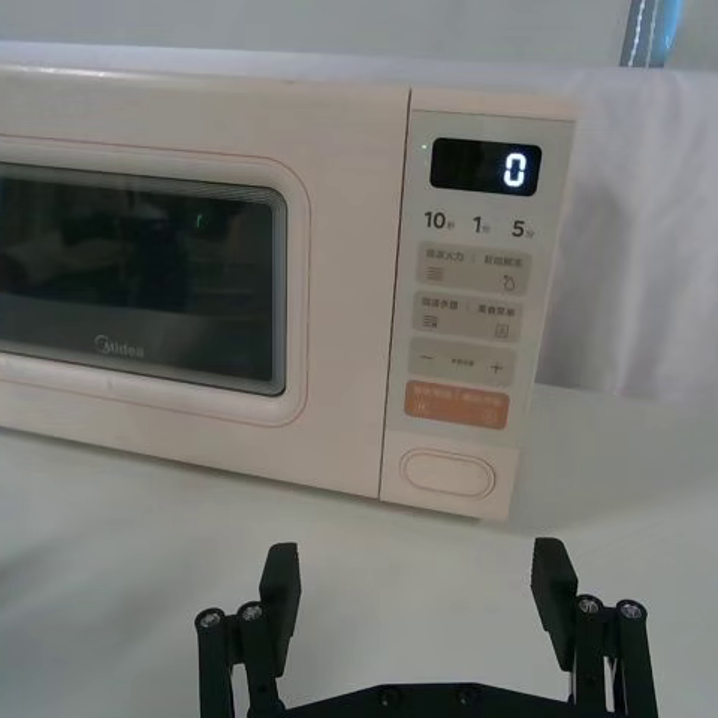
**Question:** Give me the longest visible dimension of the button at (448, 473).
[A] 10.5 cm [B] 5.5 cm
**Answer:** [B]

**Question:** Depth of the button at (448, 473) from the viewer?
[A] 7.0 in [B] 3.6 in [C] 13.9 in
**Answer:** [C]

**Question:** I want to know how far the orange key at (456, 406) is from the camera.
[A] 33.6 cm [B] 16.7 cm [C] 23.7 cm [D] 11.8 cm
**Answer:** [A]

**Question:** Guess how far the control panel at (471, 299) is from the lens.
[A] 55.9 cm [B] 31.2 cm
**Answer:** [B]

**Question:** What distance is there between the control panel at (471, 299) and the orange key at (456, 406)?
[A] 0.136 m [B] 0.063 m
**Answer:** [B]

